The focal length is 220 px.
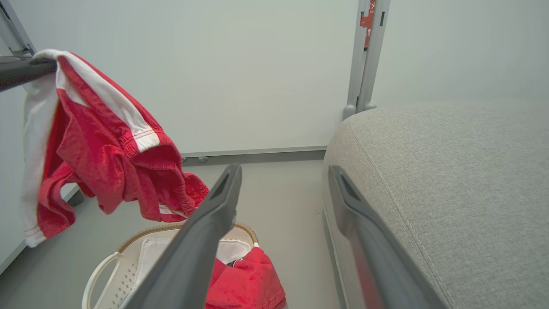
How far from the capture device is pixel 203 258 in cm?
7.0

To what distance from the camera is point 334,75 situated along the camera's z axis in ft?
2.24

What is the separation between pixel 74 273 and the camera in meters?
0.56

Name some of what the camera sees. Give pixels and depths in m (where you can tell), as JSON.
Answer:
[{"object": "red garment", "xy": [102, 144]}, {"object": "basket", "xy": [147, 233], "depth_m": 0.472}]

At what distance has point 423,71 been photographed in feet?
2.19

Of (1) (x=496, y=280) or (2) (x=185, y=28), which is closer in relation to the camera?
(1) (x=496, y=280)

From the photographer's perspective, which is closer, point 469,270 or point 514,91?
point 469,270

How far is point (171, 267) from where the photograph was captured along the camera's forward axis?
0.196ft

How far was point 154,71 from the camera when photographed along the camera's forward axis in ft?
2.27

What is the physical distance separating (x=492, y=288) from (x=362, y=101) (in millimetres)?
642

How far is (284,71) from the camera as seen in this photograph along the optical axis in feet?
2.23

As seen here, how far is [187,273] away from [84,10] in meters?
0.85

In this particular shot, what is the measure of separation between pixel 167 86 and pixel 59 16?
33.3cm

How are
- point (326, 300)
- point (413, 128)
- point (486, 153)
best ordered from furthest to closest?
point (326, 300), point (413, 128), point (486, 153)

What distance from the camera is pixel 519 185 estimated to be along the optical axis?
0.724 ft

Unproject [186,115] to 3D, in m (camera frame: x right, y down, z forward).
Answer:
(-0.306, -0.133, 0.769)

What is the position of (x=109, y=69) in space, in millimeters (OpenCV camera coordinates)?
(-516, -265, 689)

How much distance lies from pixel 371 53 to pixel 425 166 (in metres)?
0.49
